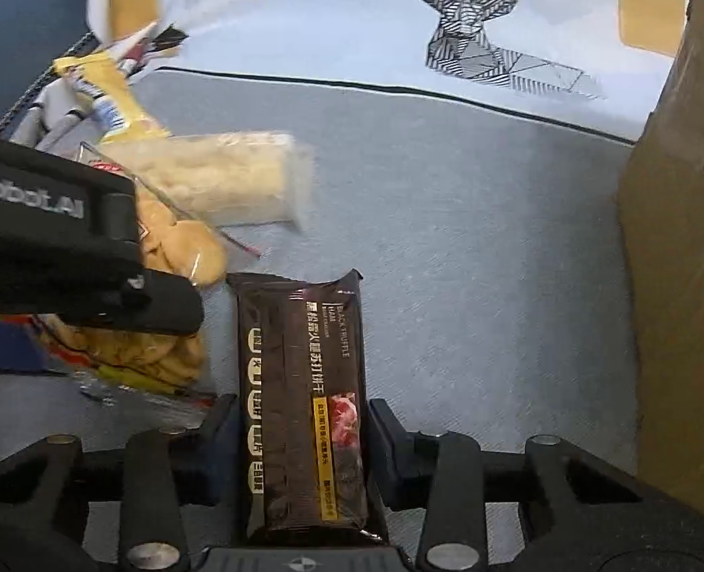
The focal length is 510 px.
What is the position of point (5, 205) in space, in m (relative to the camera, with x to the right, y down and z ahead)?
(-0.057, -0.014, 0.069)

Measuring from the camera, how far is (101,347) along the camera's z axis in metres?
0.14

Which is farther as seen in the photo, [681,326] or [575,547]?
[681,326]

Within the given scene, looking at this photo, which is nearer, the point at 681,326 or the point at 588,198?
the point at 681,326

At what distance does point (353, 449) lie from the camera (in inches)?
4.70

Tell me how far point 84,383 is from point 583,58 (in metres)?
0.37

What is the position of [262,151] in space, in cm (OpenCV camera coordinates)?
(-3.9, -5.9, 21.4)

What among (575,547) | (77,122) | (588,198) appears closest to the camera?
(575,547)

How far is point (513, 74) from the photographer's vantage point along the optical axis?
0.976 ft

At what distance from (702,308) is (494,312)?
0.263 feet

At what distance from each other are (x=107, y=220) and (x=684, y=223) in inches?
6.83

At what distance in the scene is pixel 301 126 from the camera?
256mm

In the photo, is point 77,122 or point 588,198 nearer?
point 588,198

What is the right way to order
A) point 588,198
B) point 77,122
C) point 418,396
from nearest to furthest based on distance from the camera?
1. point 418,396
2. point 588,198
3. point 77,122

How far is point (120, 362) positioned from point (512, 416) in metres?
0.13

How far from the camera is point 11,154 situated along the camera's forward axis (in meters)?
0.07

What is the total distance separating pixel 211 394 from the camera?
168 millimetres

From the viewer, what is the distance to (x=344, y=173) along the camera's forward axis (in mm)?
234

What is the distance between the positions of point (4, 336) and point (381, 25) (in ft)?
1.04

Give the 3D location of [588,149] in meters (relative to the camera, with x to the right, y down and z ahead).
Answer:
(0.130, -0.073, 0.250)

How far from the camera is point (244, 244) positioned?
0.21 metres

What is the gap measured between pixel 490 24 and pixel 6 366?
1.222 ft

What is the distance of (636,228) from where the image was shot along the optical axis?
19.6 centimetres
